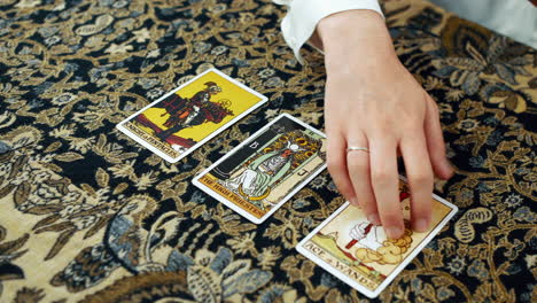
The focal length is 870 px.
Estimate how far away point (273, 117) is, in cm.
75.1
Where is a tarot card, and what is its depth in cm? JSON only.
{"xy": [370, 245], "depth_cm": 64.5}
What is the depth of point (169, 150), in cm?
71.7
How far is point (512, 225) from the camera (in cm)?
65.8
